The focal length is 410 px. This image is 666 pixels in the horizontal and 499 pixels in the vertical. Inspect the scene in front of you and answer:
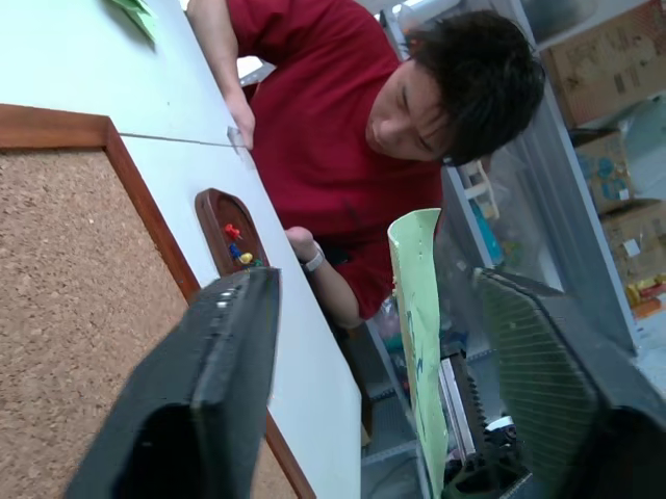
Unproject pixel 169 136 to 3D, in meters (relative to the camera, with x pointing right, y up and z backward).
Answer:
(-0.144, 0.101, -0.359)

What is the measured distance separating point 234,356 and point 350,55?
0.816m

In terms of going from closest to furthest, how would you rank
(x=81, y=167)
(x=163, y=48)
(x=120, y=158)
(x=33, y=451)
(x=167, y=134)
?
(x=33, y=451)
(x=81, y=167)
(x=120, y=158)
(x=167, y=134)
(x=163, y=48)

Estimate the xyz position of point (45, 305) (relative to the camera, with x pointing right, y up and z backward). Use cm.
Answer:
(-10.4, -1.9, -14.7)

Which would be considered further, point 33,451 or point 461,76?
point 461,76

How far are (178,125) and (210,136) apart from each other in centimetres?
8.1

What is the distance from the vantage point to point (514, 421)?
0.288ft

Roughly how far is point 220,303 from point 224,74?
70.6 cm

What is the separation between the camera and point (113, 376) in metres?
0.164

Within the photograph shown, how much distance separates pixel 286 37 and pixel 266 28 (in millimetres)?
39

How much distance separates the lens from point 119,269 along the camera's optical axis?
193 millimetres

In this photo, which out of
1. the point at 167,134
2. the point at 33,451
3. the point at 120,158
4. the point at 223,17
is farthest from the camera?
the point at 223,17

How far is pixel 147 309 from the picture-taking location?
0.202 metres

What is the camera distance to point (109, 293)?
0.181 metres

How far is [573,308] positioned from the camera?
7.9 centimetres

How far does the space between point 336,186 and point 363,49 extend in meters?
0.267

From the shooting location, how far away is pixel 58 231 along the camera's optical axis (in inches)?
6.57

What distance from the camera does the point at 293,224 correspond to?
81.6cm

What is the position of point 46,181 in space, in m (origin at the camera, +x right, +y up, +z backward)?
(-0.121, 0.030, -0.171)

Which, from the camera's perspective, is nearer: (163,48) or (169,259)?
(169,259)

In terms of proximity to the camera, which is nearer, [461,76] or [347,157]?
[461,76]

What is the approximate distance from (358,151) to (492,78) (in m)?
0.286

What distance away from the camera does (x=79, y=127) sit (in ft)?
0.671
